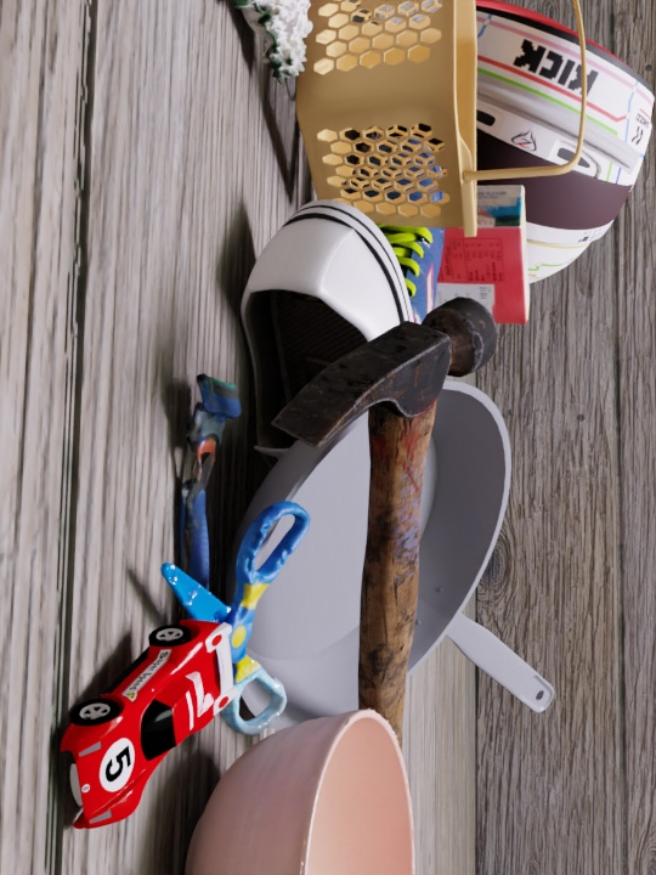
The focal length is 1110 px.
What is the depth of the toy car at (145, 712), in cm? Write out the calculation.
Edges: (228, 623), (73, 799)
Actual size: about 8.4 cm
Apparent size = sqrt((228 - 73)^2 + (799 - 623)^2) = 235 px
Depth = focal length * actual size / apparent size = 1110 * 8.4 / 235 = 39.7 cm
